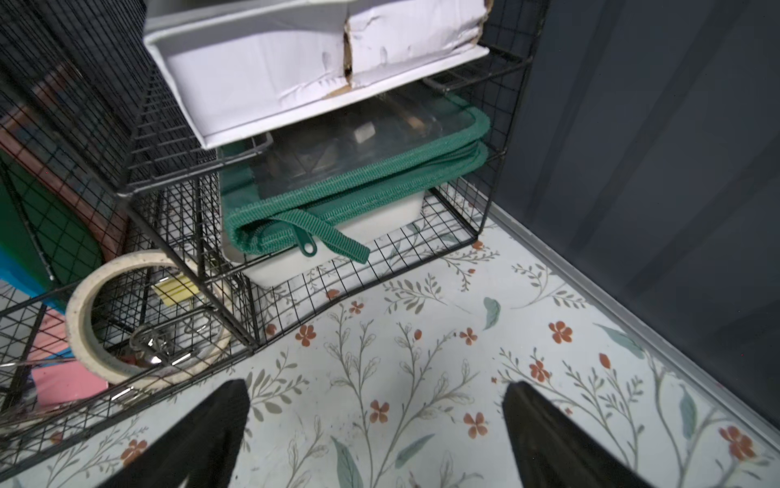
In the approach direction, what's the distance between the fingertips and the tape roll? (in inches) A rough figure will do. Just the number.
2
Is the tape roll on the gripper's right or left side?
left
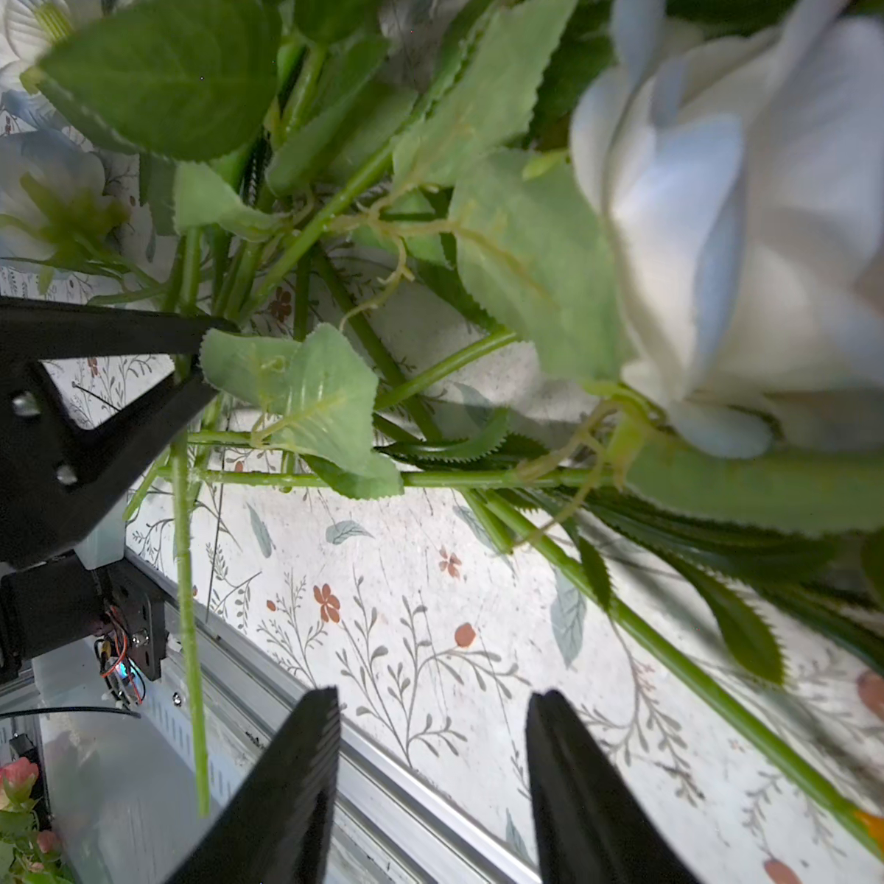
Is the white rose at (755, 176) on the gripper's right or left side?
right
